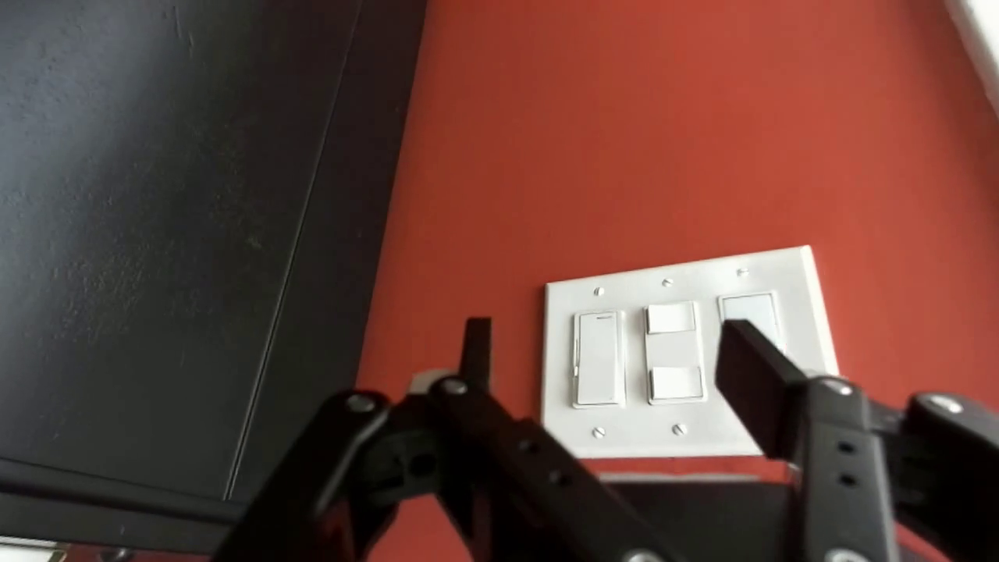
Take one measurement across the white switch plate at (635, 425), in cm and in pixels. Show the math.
True size ≈ 12.1 cm
Edges: (671, 265), (698, 457)
Size in pixels = √((698 − 671)² + (457 − 265)²) = 194 px
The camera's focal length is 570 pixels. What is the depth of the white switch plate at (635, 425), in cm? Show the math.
Depth = focal length × true size / size in pixels = 570 × 12.1 / 194 = 35.6 cm
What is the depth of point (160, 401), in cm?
26.5
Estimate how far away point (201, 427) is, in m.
0.281
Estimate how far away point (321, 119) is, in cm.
39.7
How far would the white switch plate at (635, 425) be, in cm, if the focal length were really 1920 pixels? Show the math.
Depth = focal length × true size / size in pixels = 1920 × 12.1 / 194 = 119.8 cm
